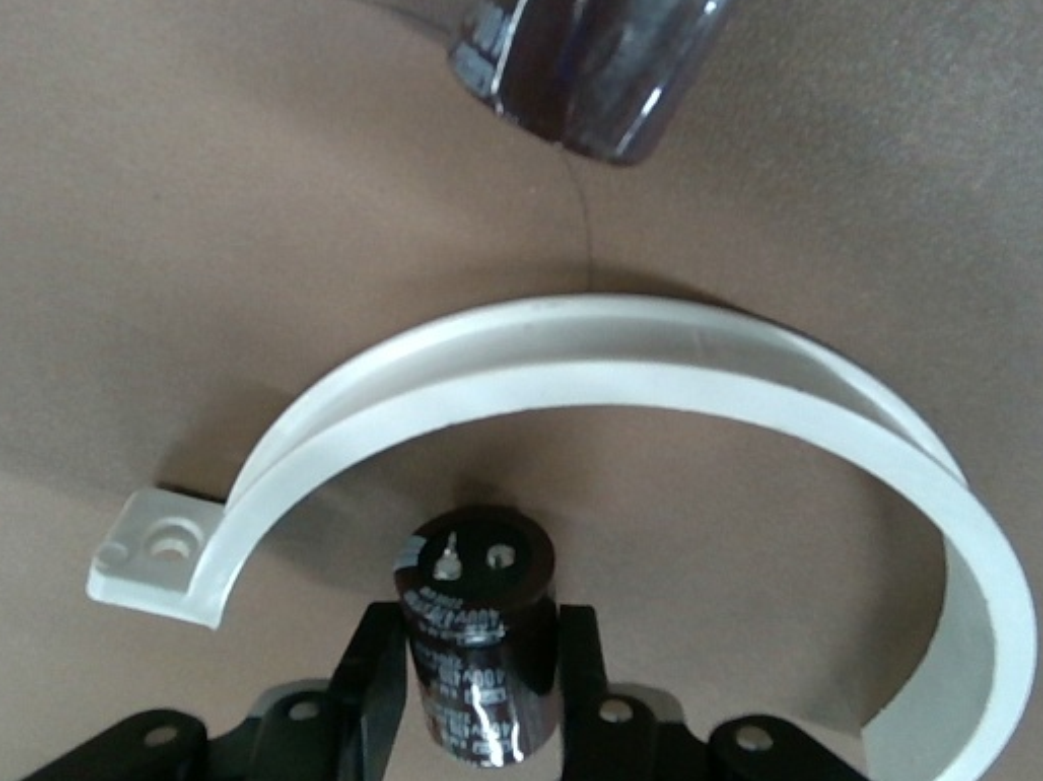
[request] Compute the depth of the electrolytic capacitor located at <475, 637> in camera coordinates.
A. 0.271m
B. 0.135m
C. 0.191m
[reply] B
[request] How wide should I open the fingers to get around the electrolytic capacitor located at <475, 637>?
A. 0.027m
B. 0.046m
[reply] A
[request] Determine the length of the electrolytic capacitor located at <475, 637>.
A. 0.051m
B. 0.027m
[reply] A
